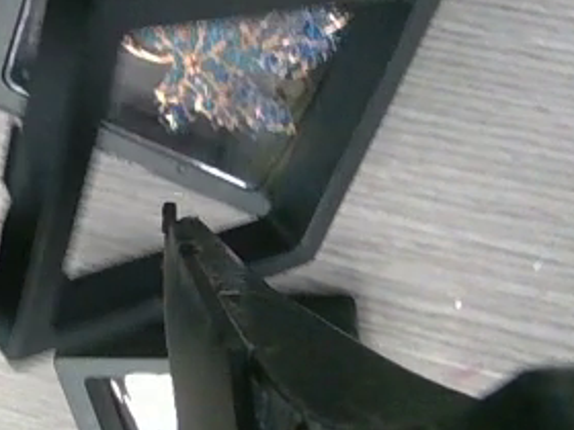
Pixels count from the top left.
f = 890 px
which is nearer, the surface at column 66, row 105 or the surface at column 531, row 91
the surface at column 66, row 105
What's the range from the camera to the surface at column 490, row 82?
176 millimeters
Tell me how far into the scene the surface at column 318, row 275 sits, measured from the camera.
211 millimeters
